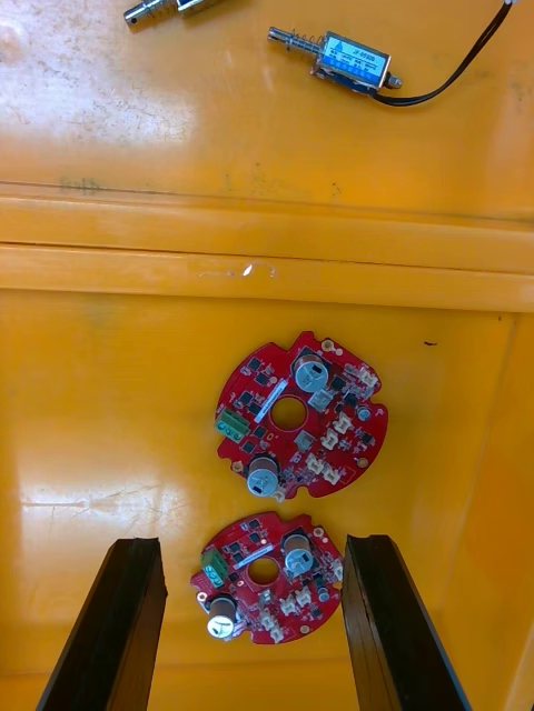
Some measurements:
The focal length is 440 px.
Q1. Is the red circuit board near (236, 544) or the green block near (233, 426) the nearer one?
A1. The green block.

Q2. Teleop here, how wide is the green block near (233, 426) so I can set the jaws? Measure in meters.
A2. Approximately 0.017 m.

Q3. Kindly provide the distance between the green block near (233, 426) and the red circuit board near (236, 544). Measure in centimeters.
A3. Approximately 8.8 cm.

